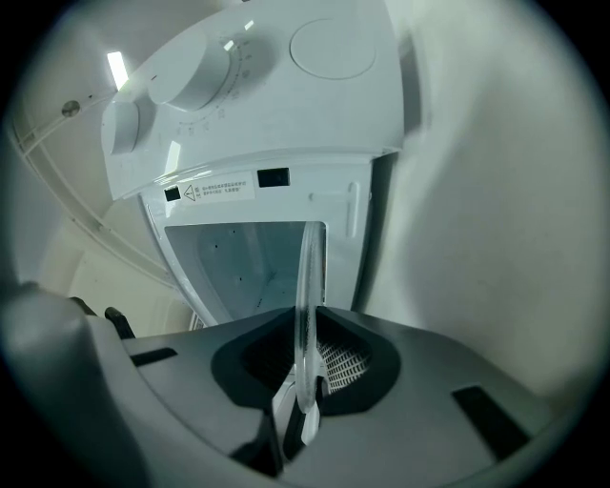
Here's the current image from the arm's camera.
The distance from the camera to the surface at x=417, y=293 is 6 centimeters.
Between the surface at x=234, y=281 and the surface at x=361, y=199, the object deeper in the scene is the surface at x=234, y=281.
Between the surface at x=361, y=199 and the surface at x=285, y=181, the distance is 5 centimeters.
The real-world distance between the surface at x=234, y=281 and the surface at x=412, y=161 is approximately 35 centimeters.
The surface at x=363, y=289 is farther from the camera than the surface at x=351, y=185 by 7 centimeters.
